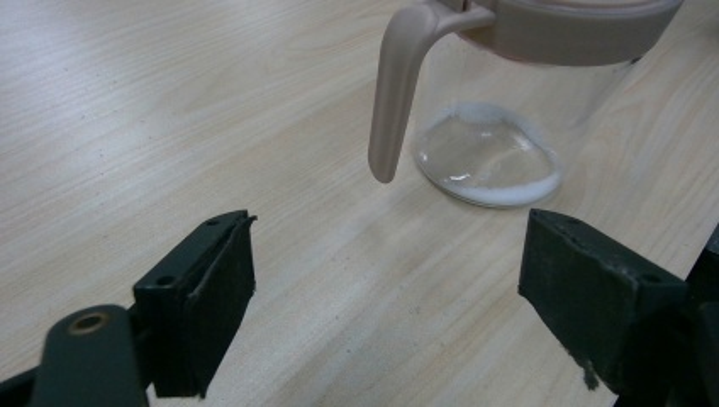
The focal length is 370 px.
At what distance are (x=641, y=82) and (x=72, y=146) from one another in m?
0.344

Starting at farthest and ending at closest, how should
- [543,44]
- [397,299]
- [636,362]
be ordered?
[397,299], [543,44], [636,362]

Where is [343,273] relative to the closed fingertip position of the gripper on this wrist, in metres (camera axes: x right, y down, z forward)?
(-0.016, 0.022, 0.040)

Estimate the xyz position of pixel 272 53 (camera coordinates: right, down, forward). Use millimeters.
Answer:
(-61, -105, 255)

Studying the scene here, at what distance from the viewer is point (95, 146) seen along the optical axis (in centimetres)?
19.2

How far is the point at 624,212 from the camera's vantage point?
17.6 centimetres

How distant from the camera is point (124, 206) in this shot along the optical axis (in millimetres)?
170

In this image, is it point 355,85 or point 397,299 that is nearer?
point 397,299

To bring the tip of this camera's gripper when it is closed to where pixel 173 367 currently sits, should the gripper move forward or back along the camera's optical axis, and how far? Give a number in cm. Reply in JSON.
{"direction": "back", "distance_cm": 4.8}

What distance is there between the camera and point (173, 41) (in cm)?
26.1

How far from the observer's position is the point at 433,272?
15.5 centimetres

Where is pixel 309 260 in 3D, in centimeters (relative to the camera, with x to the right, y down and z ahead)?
(-2.1, 2.4, 15.7)

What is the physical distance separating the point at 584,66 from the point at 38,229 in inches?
8.92

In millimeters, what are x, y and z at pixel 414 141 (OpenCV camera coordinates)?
(30, -34, 203)

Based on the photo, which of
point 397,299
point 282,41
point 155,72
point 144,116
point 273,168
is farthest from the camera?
point 282,41

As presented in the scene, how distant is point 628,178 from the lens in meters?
0.189

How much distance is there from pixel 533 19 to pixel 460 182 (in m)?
0.083

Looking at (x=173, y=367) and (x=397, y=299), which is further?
(x=397, y=299)

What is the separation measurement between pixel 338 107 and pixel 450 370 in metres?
0.154

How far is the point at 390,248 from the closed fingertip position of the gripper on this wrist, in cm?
5.0

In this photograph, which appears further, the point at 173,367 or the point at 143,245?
the point at 143,245

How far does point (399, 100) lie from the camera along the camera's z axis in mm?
128

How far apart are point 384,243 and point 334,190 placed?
3.8cm

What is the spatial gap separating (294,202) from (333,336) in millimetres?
67

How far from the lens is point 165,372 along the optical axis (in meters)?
0.066

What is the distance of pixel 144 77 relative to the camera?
23.4 centimetres

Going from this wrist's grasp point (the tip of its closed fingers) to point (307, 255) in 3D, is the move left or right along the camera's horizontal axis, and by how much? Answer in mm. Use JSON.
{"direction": "left", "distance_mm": 32}
